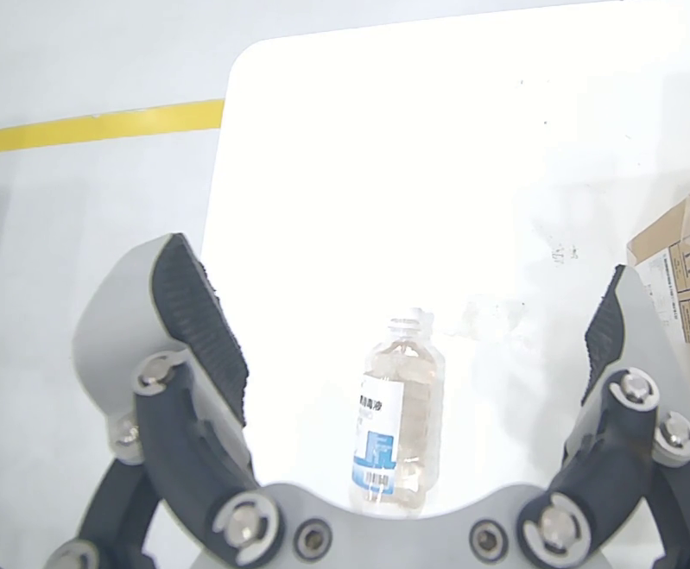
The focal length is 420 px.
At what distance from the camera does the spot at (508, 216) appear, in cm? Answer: That's 39.7 centimetres.
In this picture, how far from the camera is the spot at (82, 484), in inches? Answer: 51.3 inches, roughly.
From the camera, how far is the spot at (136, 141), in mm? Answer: Approximately 1424 millimetres.
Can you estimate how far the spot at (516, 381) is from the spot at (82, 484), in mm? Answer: 1387 millimetres
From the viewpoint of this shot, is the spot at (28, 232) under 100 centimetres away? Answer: No.
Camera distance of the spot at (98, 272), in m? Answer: Around 1.396 metres.
